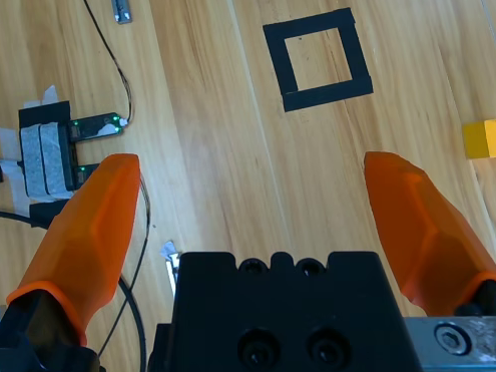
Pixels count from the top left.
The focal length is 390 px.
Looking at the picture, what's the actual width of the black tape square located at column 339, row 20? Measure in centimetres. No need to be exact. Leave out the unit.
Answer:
10
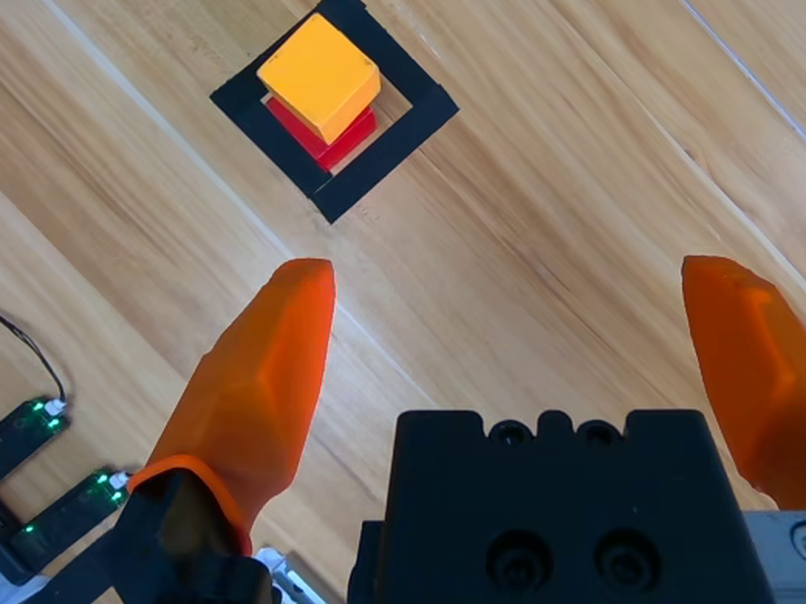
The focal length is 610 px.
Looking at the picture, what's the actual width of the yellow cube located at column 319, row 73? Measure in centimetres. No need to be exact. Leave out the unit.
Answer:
5
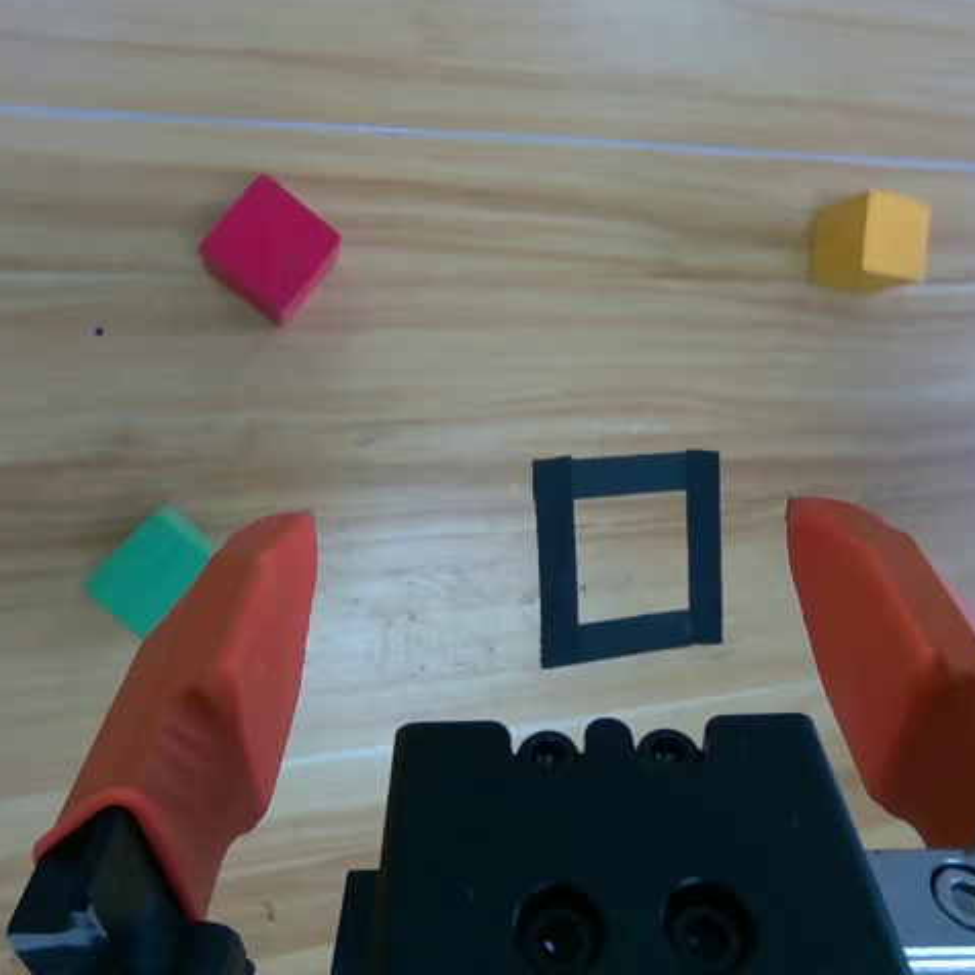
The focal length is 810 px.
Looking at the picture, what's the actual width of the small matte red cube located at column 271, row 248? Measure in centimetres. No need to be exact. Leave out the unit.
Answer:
4
